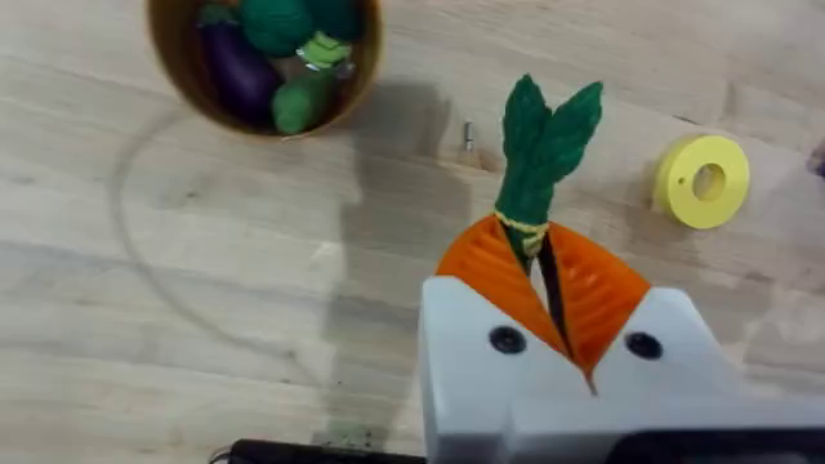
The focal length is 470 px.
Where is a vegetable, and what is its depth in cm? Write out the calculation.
Location: (248, 81)
Endpoints: (213, 83), (255, 52)
Apparent size = √((255 - 213)² + (83 - 52)²) = 52 px
Real size ≈ 3.9 cm
Distance from the camera = focal length × real size / apparent size = 470 × 3.9 / 52 = 35.2 cm
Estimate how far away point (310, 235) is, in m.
0.404
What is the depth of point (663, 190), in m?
0.451
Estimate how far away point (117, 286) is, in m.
0.380
